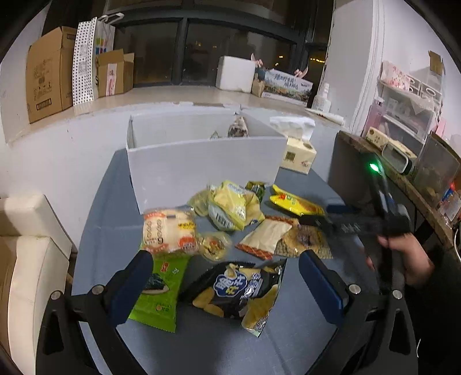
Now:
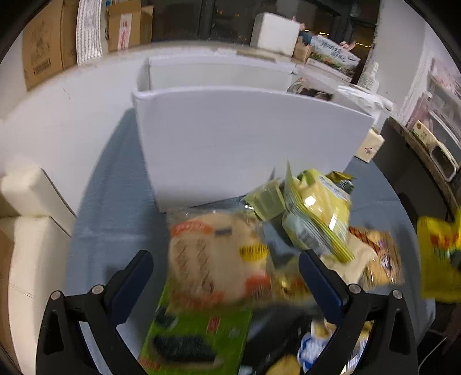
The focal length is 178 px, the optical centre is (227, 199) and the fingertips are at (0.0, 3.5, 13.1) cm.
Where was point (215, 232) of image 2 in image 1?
[167, 216]
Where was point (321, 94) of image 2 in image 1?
[238, 132]
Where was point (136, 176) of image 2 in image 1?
[126, 194]
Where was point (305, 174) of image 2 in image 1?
[221, 184]
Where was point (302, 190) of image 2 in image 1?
[217, 192]
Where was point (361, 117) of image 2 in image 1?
[274, 141]
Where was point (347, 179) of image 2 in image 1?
[258, 184]
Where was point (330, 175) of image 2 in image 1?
[248, 183]
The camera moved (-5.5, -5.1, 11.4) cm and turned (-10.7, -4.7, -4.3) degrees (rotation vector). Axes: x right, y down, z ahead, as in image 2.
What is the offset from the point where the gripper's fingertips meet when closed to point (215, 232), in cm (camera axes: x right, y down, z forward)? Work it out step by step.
Match in image 1: (167, 216)
Lens distortion: small
With the camera's turn undone = (167, 216) rotated by (10.7, 4.7, 4.3) degrees = (183, 179)
Disparity in y = 179 - 232 = -53 px
Pixels from centre = 179 - 199 = -20 px
Depth = (focal length * move down - pixels from centre * move ahead) / disparity = (178 * (-5.1) - (-20) * 11.4) / (-53) = (-907.8 - (-228)) / (-53) = -679.8 / (-53) = 12.8 cm
Right of the camera = (x - centre x) * depth / focal length = (215 - 227) * 12.8 / 178 = -0.9 cm
Down from the camera = (y - centre y) * depth / focal length = (232 - 199) * 12.8 / 178 = 2.4 cm
From the fingertips = (right, down, depth) - fingertips = (-0.9, 2.4, 12.8) - (0.0, 3.5, 13.1) = (-0.9, -1.1, -0.3) cm
Between the fingers? maybe
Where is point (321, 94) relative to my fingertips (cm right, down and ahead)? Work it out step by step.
Match in image 1: (238, 132)
Lens distortion: too large to triangulate
Depth ~ 16.7 cm
Right of the camera ~ 11.6 cm
Down from the camera ~ -12.9 cm
From the fingertips = (right, down, depth) - fingertips = (11.6, -12.9, 16.7) - (0.0, 3.5, 13.1) = (11.6, -16.4, 3.6) cm
Between the fingers? no
